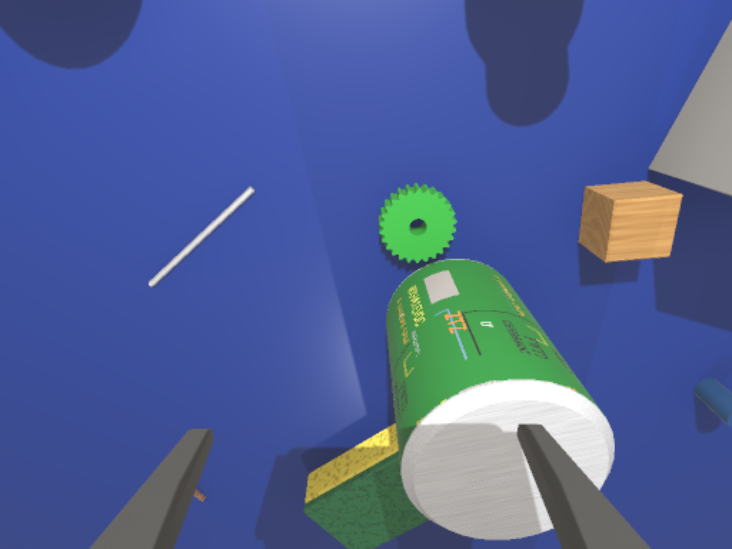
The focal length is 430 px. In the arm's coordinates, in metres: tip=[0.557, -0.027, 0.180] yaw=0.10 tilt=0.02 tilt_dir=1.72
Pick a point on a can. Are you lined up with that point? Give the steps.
Can: pixel (481, 399)
Where the gripper would land: (363, 256)
Error right in the picture ≈ 0.036 m
Error up in the picture ≈ -0.006 m
Picture right, in the arm's axes = (cos(yaw), sin(yaw)) = (cos(0.10), sin(0.10)) = (0.995, 0.100)
Picture up, in the arm's axes = (-sin(yaw), cos(yaw)) = (-0.100, 0.995)
Move = error right × picture right + error up × picture up = 0.036 × (0.995, 0.100) + (-0.006) × (-0.100, 0.995) = (0.036, -0.002) m
Goal = tip + move = (0.557, -0.027) + (0.036, -0.002) = (0.593, -0.029) m
Length of the move = √(0.036² + (-0.002)²) = 0.036 m
Lined up (within 0.02 m)? 0.036 ≥ 0.02, so no
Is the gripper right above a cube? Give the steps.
Cube: pixel (629, 220)
Where the gripper would land: (363, 256)
Error right in the picture ≈ 0.119 m
Error up in the picture ≈ 0.027 m
Picture right, in the arm's axes = (cos(yaw), sin(yaw)) = (cos(0.10), sin(0.10)) = (0.995, 0.100)
Picture up, in the arm's axes = (-sin(yaw), cos(yaw)) = (-0.100, 0.995)
Move = error right × picture right + error up × picture up = 0.119 × (0.995, 0.100) + 0.027 × (-0.100, 0.995) = (0.116, 0.039) m
Goal = tip + move = (0.557, -0.027) + (0.116, 0.039) = (0.673, 0.012) m
Length of the move = √(0.116² + 0.039²) = 0.122 m
Lined up (within 0.02 m)? 0.122 ≥ 0.02, so no
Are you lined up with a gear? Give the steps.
Gear: pixel (422, 235)
Where the gripper would land: (363, 256)
Error right in the picture ≈ 0.029 m
Error up in the picture ≈ 0.016 m
Picture right, in the arm's axes = (cos(yaw), sin(yaw)) = (cos(0.10), sin(0.10)) = (0.995, 0.100)
Picture up, in the arm's axes = (-sin(yaw), cos(yaw)) = (-0.100, 0.995)
Move = error right × picture right + error up × picture up = 0.029 × (0.995, 0.100) + 0.016 × (-0.100, 0.995) = (0.027, 0.019) m
Goal = tip + move = (0.557, -0.027) + (0.027, 0.019) = (0.584, -0.008) m
Length of the move = √(0.027² + 0.019²) = 0.033 m
Lined up (within 0.02 m)? 0.033 ≥ 0.02, so no
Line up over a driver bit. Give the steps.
Driver bit: pixel (202, 236)
Where the gripper would land: (363, 256)
Error right in the picture ≈ -0.084 m
Error up in the picture ≈ 0.012 m
Picture right, in the arm's axes = (cos(yaw), sin(yaw)) = (cos(0.10), sin(0.10)) = (0.995, 0.100)
Picture up, in the arm's axes = (-sin(yaw), cos(yaw)) = (-0.100, 0.995)
Move = error right × picture right + error up × picture up = -0.084 × (0.995, 0.100) + 0.012 × (-0.100, 0.995) = (-0.085, 0.004) m
Goal = tip + move = (0.557, -0.027) + (-0.085, 0.004) = (0.472, -0.023) m
Length of the move = √((-0.085)² + 0.004²) = 0.085 m
Lined up before the move (within 0.02 m)? 0.085 ≥ 0.02, so no
